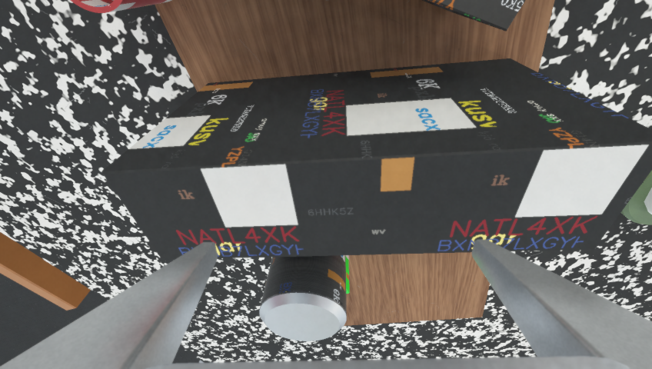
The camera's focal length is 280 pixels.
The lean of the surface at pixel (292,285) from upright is 0°.
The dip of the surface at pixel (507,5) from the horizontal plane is 0°.
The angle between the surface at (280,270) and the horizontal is 90°.
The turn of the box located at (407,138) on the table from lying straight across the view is 5°.
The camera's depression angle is 53°.
